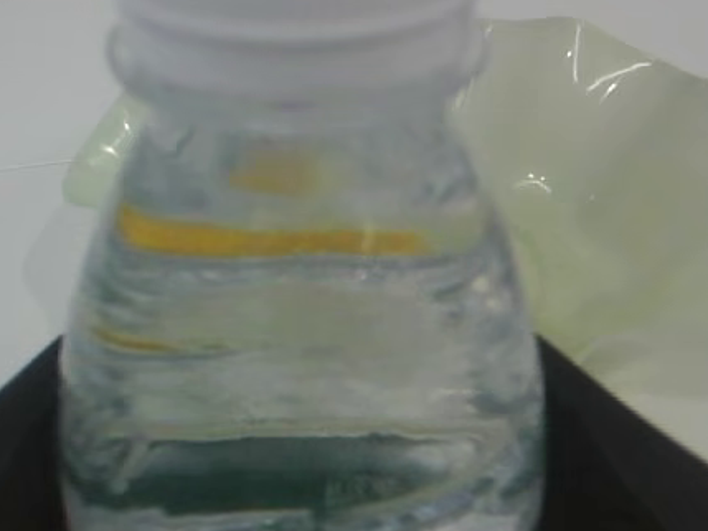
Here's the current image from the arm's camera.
the plate at <654, 205> fingertip range ... 194 millimeters
